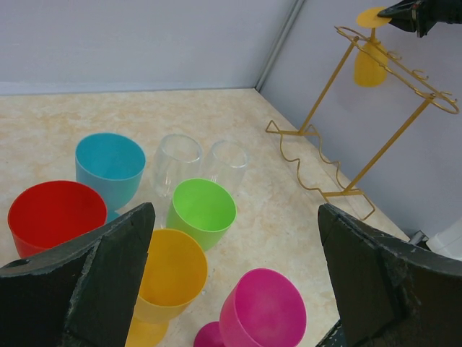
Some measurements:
Scanning upward from the bottom edge of the image, which of the red cup at pixel (53, 212) or the blue cup at pixel (110, 159) do you hit first?
Answer: the red cup
Which way, right or left, would the red cup at pixel (53, 212) travel in the picture if someone kicked it straight away from the green cup at pixel (203, 211)?
Answer: left
If a finger tracing straight across the picture must touch the pink cup at pixel (263, 314) before the blue cup at pixel (110, 159), does it start from the left or right?
Answer: right
In a Cartesian frame with y pointing up over the image, would subtracting the y of the blue cup at pixel (110, 159) from the y of the pink cup at pixel (263, 314) give a negative or positive number?
Answer: negative
To put a marker next to the pink cup at pixel (263, 314) on the side nearest the red cup at pixel (53, 212), should it go on the right or left of the pink cup at pixel (263, 314) in the photo?
Answer: left
To push the blue cup at pixel (110, 159) out of the shot without it ever being centred, should the camera turn right or left?
Answer: right
